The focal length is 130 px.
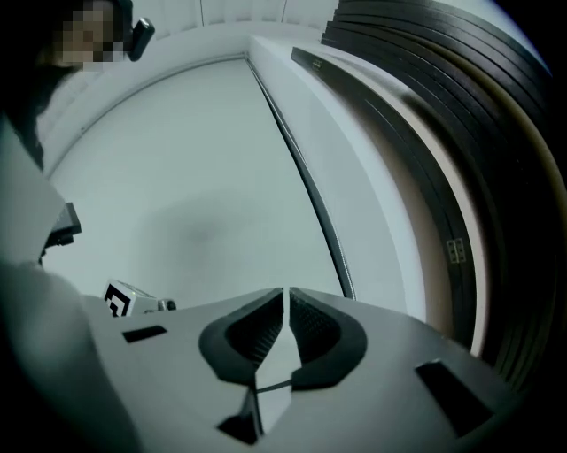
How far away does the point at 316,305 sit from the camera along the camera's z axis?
72 millimetres

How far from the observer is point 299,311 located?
0.084m

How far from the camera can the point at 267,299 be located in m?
0.081

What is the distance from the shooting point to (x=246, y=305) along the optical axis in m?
0.071

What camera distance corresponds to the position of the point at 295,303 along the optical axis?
0.289 ft

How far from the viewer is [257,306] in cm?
7.1

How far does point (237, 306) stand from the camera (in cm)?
6.9

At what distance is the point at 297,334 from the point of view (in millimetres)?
88

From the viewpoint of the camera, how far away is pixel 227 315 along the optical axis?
0.060 m
